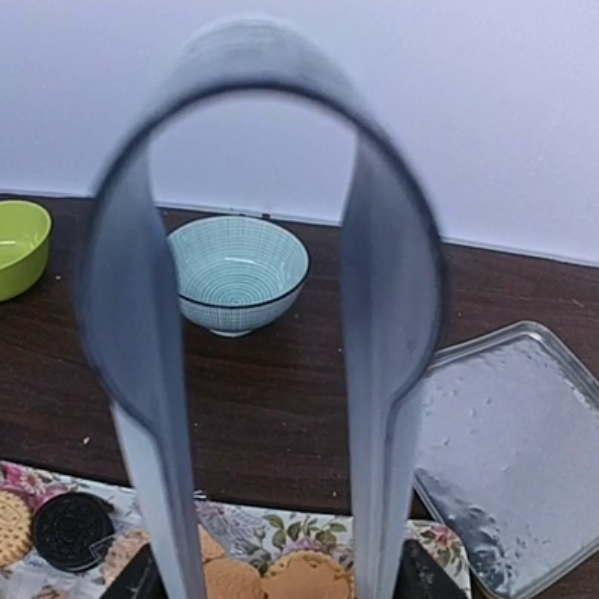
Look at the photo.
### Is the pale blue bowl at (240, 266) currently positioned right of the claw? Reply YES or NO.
NO

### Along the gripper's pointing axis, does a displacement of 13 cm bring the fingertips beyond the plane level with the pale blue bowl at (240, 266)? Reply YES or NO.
NO

